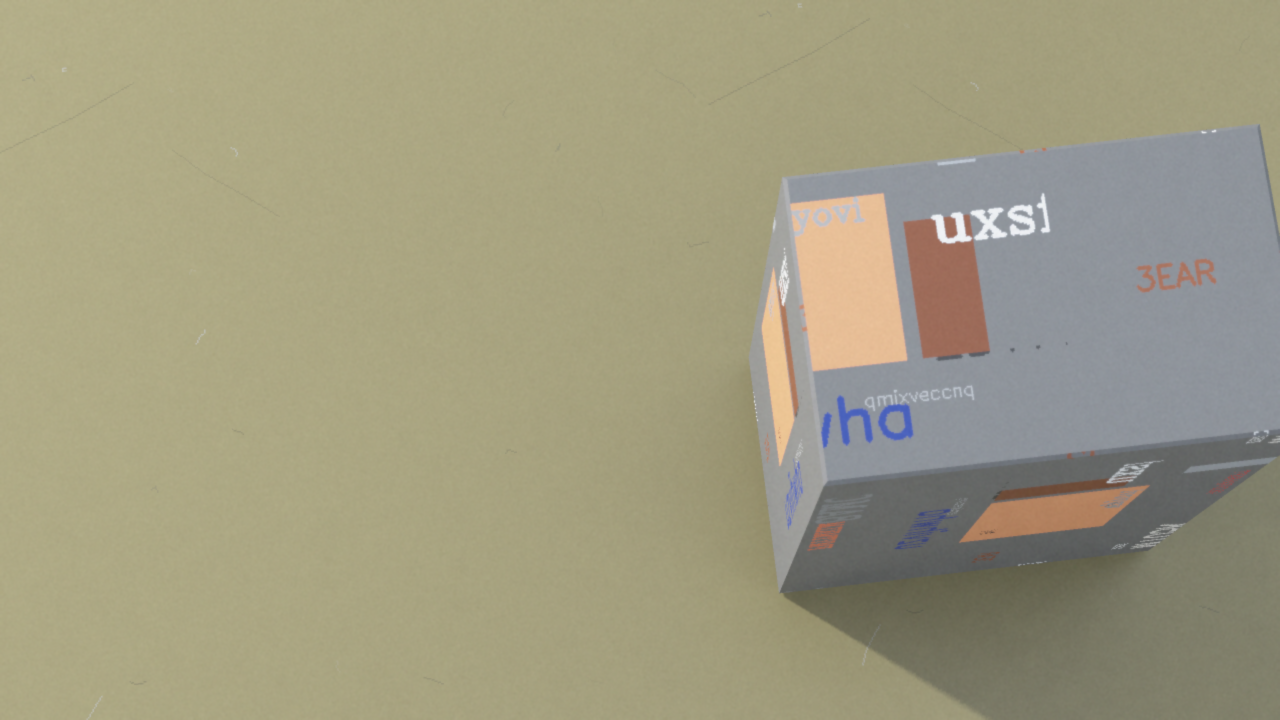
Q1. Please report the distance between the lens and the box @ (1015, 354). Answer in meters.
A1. 0.46

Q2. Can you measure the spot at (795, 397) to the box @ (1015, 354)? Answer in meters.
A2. 0.05

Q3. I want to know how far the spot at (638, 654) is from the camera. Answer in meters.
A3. 0.60

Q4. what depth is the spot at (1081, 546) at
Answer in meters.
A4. 0.58

